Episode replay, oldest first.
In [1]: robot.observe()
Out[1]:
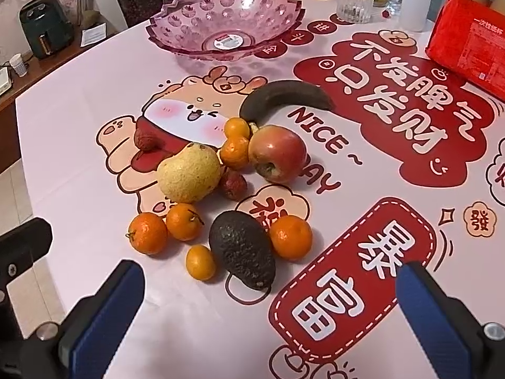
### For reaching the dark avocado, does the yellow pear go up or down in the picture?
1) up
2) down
2)

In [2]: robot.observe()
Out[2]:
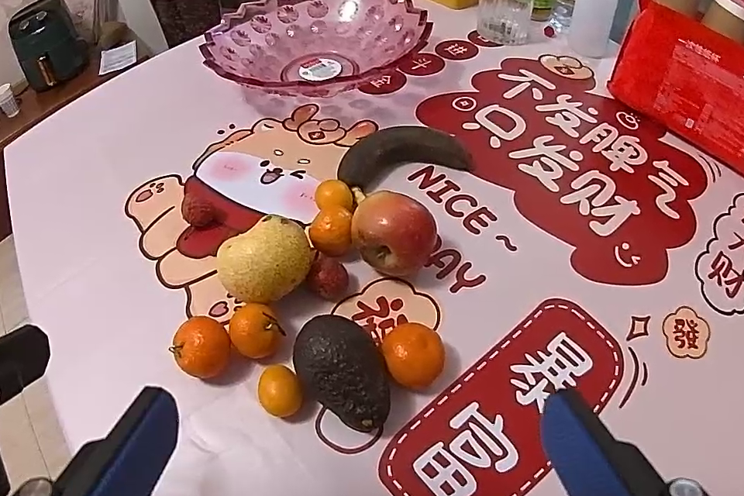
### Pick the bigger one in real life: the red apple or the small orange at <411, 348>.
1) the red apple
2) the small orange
1)

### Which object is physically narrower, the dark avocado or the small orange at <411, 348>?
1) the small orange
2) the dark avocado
1)

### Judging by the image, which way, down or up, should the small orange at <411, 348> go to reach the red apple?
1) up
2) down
1)

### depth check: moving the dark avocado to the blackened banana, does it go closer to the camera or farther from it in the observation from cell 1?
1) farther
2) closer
1)

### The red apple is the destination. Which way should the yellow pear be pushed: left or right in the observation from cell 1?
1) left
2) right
2)

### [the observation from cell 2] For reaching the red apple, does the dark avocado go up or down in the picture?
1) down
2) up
2)

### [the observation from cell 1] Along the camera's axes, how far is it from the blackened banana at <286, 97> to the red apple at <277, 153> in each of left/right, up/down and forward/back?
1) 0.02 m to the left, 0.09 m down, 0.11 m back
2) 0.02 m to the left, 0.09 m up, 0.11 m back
1)

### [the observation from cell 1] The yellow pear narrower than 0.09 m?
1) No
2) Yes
2)

